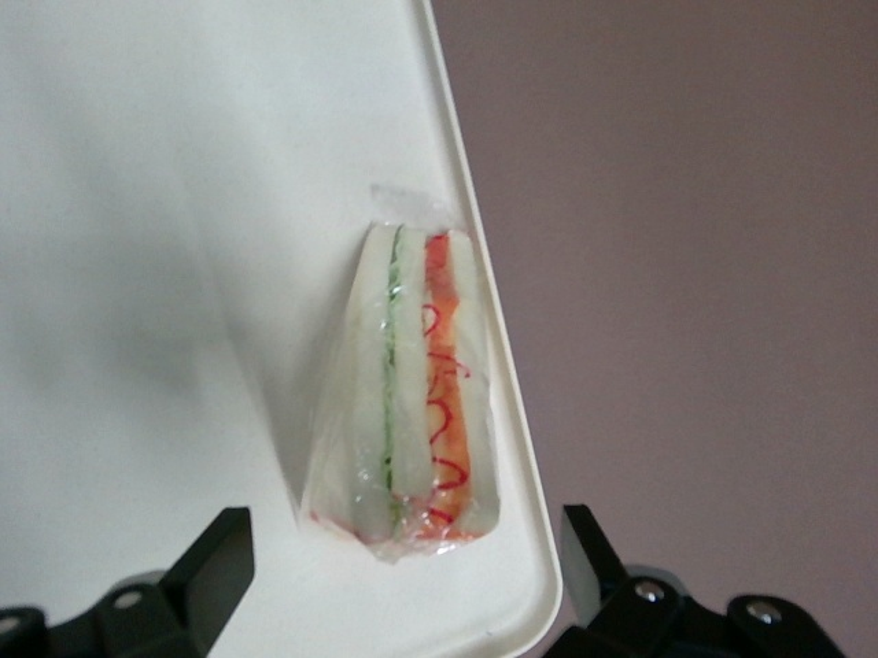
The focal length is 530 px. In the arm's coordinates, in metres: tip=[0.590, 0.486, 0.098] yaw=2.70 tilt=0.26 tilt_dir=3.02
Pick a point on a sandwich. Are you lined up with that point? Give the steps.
Sandwich: pixel (413, 398)
Spot straight below the gripper: (396, 477)
Offset right in the image ≈ 0.009 m
Offset up in the image ≈ 0.026 m
Image right, in the arm's axes = (cos(yaw), sin(yaw)) = (cos(2.70), sin(2.70)) = (-0.904, 0.427)
Image up, in the arm's axes = (-sin(yaw), cos(yaw)) = (-0.427, -0.904)
Move = offset right × image right + offset up × image up = 0.009 × (-0.904, 0.427) + 0.026 × (-0.427, -0.904) = (-0.019, -0.020) m
New position = tip + move = (0.590, 0.486) + (-0.019, -0.020) = (0.571, 0.466) m
Length of the move = √((-0.019)² + (-0.020)²) = 0.028 m
Lined up (within 0.02 m)? 0.028 ≥ 0.02, so no
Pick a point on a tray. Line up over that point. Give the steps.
Tray: pixel (163, 273)
Spot straight below the gripper: (396, 477)
Offset right in the image ≈ -0.086 m
Offset up in the image ≈ 0.076 m
Image right, in the arm's axes = (cos(yaw), sin(yaw)) = (cos(2.70), sin(2.70)) = (-0.904, 0.427)
Image up, in the arm's axes = (-sin(yaw), cos(yaw)) = (-0.427, -0.904)
Move = offset right × image right + offset up × image up = -0.086 × (-0.904, 0.427) + 0.076 × (-0.427, -0.904) = (0.045, -0.105) m
New position = tip + move = (0.590, 0.486) + (0.045, -0.105) = (0.635, 0.381) m
Length of the move = √(0.045² + (-0.105)²) = 0.114 m
Lined up to begin with (within 0.02 m)? 0.114 ≥ 0.02, so no
